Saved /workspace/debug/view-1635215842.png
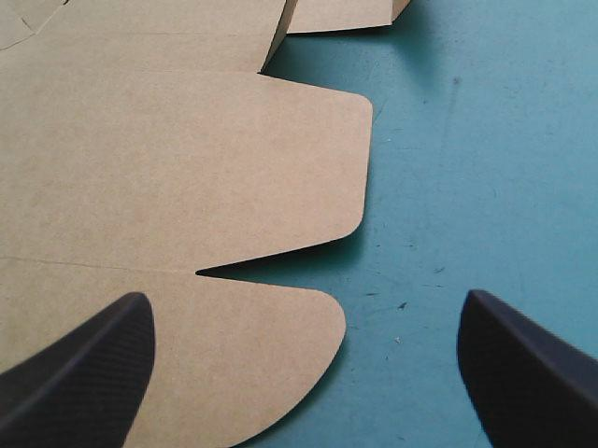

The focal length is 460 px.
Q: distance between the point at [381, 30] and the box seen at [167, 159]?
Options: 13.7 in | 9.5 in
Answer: 9.5 in
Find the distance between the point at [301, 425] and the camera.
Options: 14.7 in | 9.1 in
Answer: 9.1 in
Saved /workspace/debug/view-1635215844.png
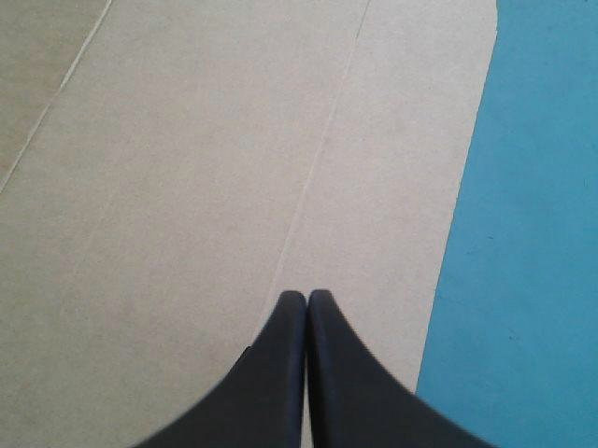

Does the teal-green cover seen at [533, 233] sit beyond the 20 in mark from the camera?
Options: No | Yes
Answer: No
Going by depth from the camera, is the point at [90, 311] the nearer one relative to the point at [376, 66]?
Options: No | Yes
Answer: Yes
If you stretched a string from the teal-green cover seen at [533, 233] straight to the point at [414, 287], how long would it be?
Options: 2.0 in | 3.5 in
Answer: 3.5 in
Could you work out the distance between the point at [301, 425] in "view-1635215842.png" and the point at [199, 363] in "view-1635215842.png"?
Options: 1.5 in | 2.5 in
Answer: 2.5 in
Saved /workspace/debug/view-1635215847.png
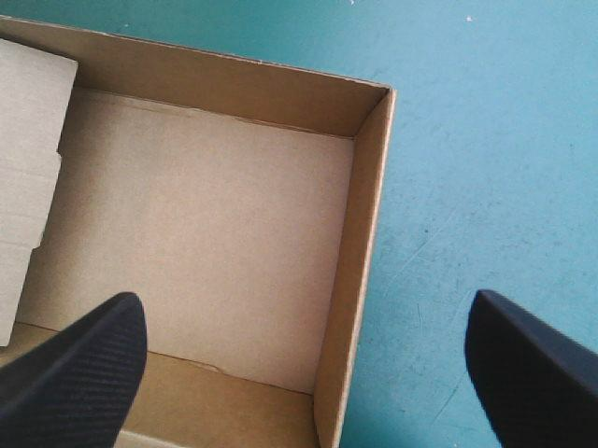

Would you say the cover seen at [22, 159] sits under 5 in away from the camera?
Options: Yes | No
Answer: No
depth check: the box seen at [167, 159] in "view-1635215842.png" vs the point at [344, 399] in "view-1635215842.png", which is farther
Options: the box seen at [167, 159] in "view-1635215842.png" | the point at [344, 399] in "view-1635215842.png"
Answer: the box seen at [167, 159] in "view-1635215842.png"
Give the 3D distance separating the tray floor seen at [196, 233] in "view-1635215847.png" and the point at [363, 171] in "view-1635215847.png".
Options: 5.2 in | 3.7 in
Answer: 5.2 in
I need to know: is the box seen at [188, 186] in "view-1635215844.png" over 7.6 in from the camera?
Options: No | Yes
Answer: Yes
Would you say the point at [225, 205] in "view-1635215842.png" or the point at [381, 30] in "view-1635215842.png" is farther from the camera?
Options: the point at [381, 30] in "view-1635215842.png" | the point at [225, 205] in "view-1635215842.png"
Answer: the point at [381, 30] in "view-1635215842.png"
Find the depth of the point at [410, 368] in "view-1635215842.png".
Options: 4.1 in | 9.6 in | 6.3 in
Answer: 9.6 in
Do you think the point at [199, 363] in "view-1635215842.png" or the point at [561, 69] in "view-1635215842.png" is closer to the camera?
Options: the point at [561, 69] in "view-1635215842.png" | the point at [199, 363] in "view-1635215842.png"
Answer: the point at [199, 363] in "view-1635215842.png"
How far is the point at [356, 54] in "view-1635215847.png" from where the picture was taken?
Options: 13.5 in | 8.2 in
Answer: 13.5 in
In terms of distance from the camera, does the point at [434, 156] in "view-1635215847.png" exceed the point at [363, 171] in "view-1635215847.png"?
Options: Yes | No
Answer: Yes
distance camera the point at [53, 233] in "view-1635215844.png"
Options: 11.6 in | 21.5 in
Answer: 11.6 in
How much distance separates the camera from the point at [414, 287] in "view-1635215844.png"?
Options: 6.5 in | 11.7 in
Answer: 11.7 in
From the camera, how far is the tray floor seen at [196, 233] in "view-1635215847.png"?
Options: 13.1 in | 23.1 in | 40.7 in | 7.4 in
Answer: 13.1 in
